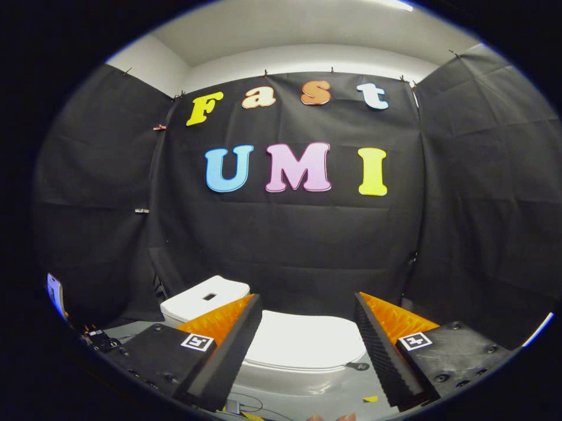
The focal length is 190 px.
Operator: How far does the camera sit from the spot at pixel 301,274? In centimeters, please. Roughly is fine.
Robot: Roughly 107 cm.
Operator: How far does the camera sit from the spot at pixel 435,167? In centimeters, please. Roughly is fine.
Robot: Roughly 76 cm.
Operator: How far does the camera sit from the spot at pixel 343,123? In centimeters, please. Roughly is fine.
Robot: Roughly 99 cm.
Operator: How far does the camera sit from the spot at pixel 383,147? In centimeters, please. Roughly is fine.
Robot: Roughly 93 cm.
